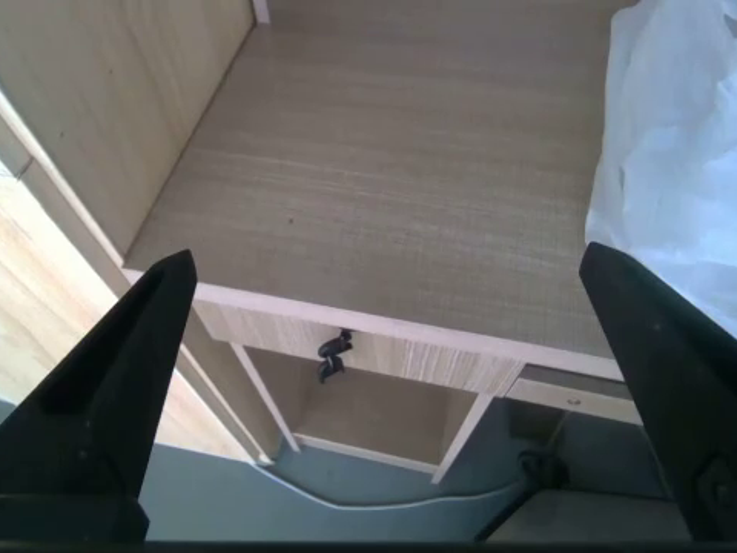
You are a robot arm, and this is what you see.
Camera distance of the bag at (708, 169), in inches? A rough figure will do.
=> about 11 inches
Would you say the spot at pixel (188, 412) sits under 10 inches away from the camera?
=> nope
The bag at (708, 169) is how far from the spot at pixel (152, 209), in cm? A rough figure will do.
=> about 39 centimetres
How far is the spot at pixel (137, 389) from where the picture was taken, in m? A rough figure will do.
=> about 0.09 metres
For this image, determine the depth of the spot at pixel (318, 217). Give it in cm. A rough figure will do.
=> about 41 centimetres
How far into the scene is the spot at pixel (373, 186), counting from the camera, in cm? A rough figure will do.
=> about 43 centimetres
